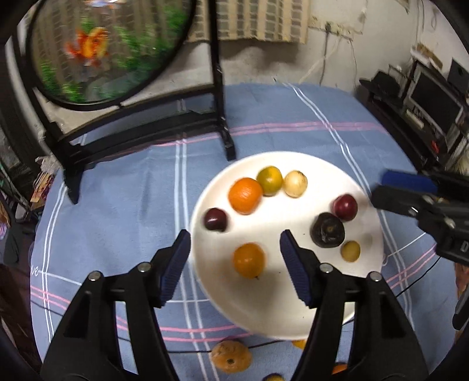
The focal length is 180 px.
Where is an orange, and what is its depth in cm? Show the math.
Pixel: (245, 195)
Opposite edges: (235, 211), (254, 180)
Size in the image = √((254 − 235)² + (211 − 180)²) = 36 px
Actual size ≈ 4.5 cm
Depth = focal length × actual size ÷ size in the image = 180 × 4.5 ÷ 36 = 22.5 cm
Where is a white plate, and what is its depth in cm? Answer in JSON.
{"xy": [266, 306], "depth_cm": 16.8}
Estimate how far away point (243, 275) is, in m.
0.176
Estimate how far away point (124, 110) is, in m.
0.243
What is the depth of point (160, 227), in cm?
23.3
